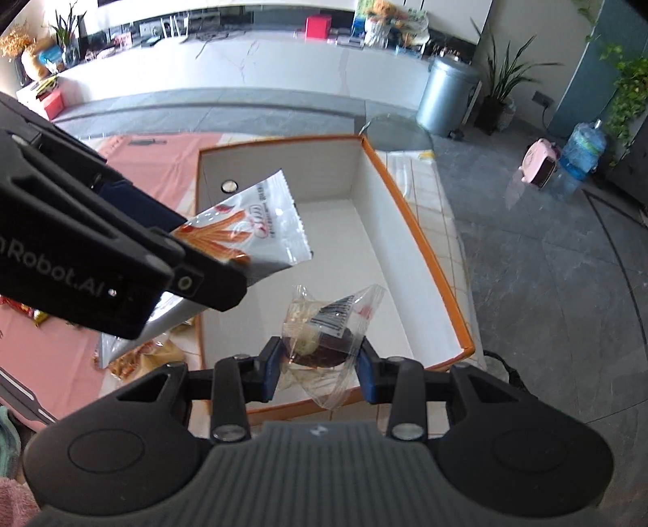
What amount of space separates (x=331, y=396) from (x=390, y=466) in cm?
7.5

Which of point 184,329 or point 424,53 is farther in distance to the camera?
point 424,53

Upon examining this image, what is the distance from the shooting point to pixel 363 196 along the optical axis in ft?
1.319

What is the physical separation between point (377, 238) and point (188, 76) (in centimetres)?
170.1

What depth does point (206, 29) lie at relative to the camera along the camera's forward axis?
1288mm

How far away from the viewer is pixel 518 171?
1324 millimetres

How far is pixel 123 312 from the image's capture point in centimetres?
6.3

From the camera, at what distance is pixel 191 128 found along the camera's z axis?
1.217 meters

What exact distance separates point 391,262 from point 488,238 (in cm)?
87.0

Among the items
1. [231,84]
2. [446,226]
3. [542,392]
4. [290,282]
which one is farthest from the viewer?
[231,84]

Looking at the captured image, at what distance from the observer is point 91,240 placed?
0.170 ft

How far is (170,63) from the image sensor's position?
1.287 metres

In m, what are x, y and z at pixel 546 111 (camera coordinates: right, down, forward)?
(1.600, -1.146, 1.464)

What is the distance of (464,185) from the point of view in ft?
3.841

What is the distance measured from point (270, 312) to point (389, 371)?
0.258 meters

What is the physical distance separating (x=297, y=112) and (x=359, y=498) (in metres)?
1.542

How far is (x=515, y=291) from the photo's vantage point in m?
0.901

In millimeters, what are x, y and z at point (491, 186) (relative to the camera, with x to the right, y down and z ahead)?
(787, -399, 1201)

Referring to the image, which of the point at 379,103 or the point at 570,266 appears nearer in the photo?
the point at 570,266

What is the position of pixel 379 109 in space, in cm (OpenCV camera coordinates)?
(31.8, -87.7, 143.9)

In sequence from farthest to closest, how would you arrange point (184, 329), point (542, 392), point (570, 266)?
point (570, 266) → point (542, 392) → point (184, 329)

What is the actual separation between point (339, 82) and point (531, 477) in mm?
1744

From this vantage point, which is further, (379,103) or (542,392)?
(379,103)
